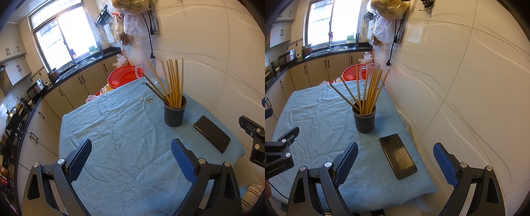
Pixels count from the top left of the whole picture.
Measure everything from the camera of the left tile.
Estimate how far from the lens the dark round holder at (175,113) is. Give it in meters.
0.307m.
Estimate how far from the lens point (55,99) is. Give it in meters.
1.275m.
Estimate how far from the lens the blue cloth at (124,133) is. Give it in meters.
0.392m.
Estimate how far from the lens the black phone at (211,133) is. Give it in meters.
0.276m.
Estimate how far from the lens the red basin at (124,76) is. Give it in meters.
1.034m.
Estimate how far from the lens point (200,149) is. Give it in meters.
0.264m.
